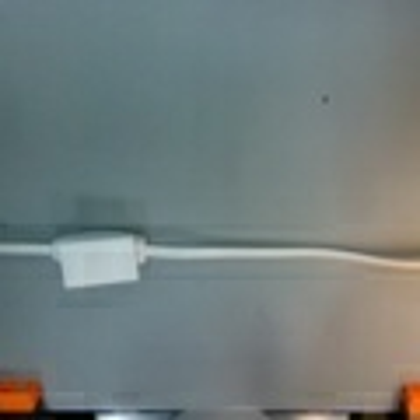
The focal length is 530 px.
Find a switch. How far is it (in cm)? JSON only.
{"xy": [96, 257], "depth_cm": 31.9}
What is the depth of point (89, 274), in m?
0.325
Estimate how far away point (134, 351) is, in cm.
37.4
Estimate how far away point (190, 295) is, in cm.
35.8
